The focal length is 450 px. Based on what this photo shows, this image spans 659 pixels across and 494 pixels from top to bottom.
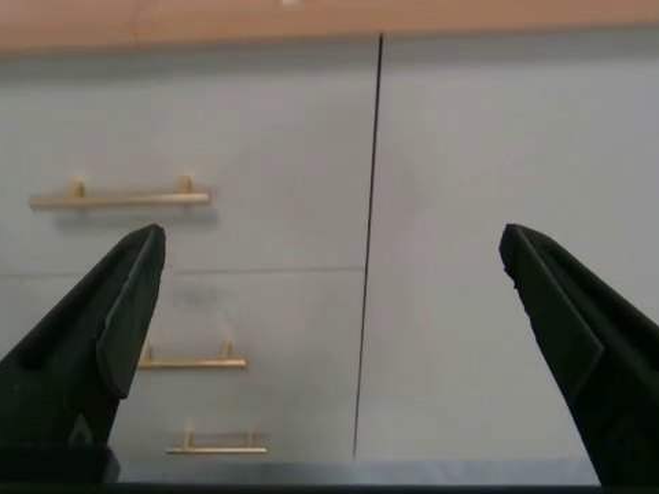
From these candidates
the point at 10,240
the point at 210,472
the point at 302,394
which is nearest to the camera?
the point at 10,240

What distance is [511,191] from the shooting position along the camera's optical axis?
1.162 feet

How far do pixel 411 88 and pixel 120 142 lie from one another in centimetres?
20.7

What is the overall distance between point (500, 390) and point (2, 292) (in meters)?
0.584

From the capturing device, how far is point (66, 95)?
285 millimetres

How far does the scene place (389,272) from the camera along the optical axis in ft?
1.376

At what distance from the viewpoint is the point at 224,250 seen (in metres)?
0.392

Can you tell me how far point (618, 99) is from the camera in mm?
299

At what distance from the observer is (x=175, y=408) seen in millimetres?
589

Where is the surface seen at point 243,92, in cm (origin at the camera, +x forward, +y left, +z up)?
(29.1, 5.7, 10.2)

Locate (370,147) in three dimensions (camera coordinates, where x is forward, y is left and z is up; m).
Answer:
(0.327, -0.028, 0.072)

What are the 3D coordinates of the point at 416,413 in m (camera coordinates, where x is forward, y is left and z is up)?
(0.620, -0.118, -0.229)

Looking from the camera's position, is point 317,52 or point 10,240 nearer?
point 317,52

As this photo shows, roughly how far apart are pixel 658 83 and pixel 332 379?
421mm

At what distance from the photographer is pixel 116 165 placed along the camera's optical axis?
32.7cm

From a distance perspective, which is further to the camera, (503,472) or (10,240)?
(503,472)

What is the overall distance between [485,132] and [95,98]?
267mm

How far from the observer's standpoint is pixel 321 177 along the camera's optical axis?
1.126 ft

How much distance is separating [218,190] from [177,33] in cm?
12.4

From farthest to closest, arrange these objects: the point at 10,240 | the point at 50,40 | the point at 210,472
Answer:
1. the point at 210,472
2. the point at 10,240
3. the point at 50,40

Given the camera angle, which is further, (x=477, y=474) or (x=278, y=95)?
(x=477, y=474)

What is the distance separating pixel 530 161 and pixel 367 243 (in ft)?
0.467

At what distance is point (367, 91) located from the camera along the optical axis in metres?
0.295
